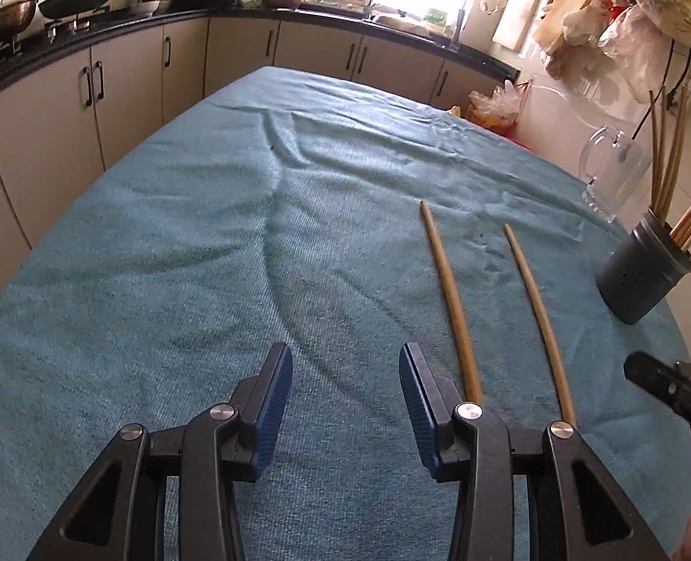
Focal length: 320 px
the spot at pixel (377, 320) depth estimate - 16.3 centimetres
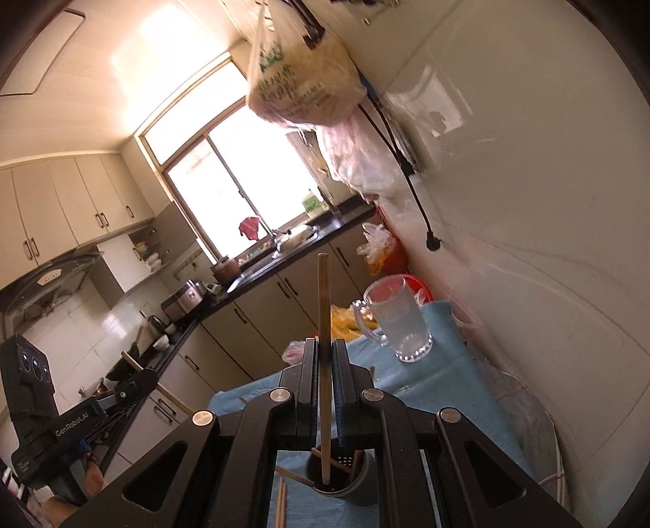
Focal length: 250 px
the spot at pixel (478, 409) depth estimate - 26.9 centimetres
